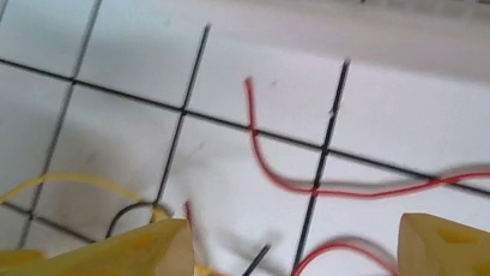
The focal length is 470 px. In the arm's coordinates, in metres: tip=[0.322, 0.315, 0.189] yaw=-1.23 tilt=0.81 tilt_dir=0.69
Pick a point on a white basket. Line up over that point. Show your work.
White basket: pixel (438, 33)
Where the gripper would land: (402, 217)
Offset right in the image ≈ 0.031 m
Offset up in the image ≈ 0.064 m
Image right, in the arm's axes = (cos(yaw), sin(yaw)) = (cos(-1.23), sin(-1.23)) = (0.334, -0.942)
Image up, in the arm's axes = (-sin(yaw), cos(yaw)) = (0.942, 0.334)
Move = offset right × image right + offset up × image up = 0.031 × (0.334, -0.942) + 0.064 × (0.942, 0.334) = (0.071, -0.008) m
Target = tip + move = (0.322, 0.315) + (0.071, -0.008) = (0.393, 0.307) m
Length of the move = √(0.071² + (-0.008)²) = 0.071 m
Lined up already (within 0.02 m)? 0.071 ≥ 0.02, so no
